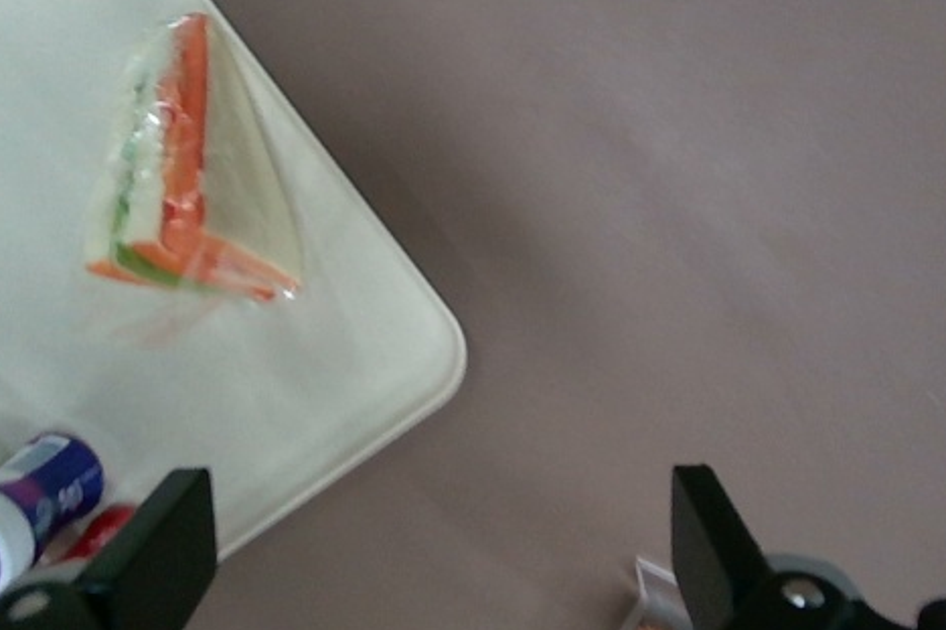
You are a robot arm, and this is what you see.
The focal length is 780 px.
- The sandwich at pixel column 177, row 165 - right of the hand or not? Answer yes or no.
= No
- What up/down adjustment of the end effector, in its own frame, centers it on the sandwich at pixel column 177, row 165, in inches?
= up 1.9
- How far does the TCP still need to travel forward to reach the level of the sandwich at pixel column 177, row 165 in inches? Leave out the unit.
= 7.0
